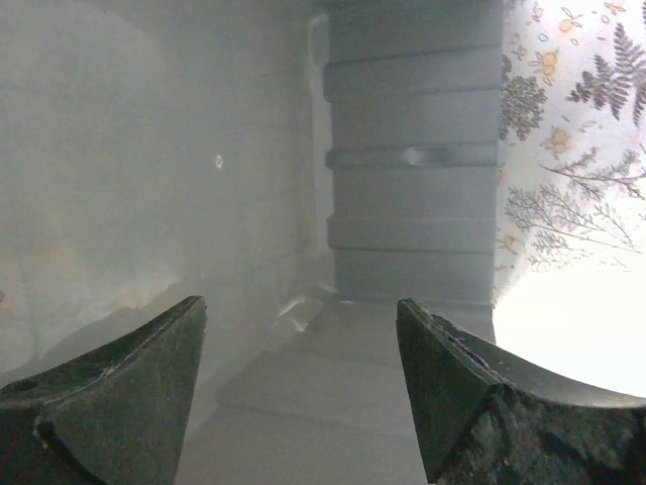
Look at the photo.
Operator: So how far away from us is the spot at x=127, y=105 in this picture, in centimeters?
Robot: That's 18.5 centimeters.
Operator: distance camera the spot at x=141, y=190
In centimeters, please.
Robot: 19.8 centimeters.
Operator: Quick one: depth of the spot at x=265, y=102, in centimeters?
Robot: 28.1 centimeters, roughly.
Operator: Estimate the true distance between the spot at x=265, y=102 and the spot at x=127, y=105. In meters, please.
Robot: That's roughly 0.111 meters.
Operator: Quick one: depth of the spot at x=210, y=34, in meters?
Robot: Depth: 0.227 meters.
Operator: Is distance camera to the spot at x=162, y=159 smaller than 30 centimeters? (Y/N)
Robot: Y
